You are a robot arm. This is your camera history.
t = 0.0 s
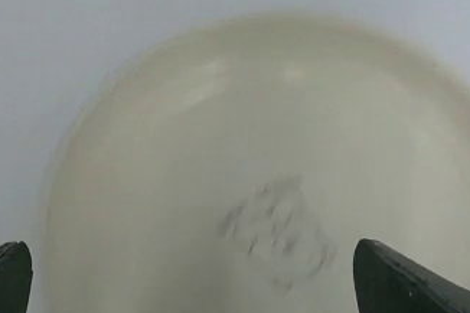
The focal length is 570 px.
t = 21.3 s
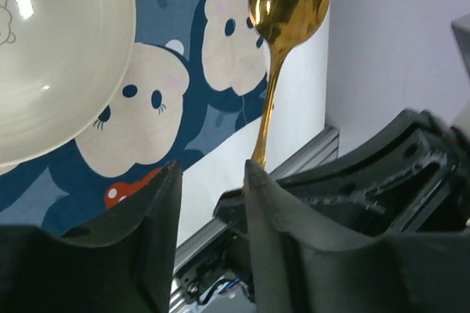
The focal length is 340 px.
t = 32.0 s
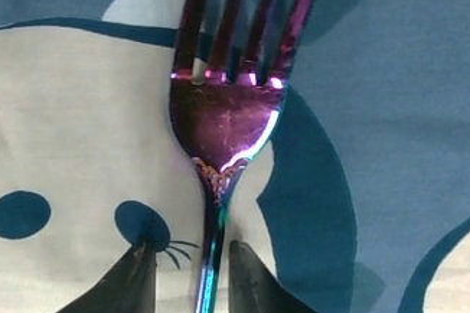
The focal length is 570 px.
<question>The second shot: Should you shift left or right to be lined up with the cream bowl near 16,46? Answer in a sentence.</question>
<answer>Relative to my fingers, the cream bowl near 16,46 is on my left.</answer>
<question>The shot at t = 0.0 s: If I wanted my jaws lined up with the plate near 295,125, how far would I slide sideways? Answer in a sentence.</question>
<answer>In the left-right direction, the plate near 295,125 is displaced from the claw by 5.3 cm right.</answer>
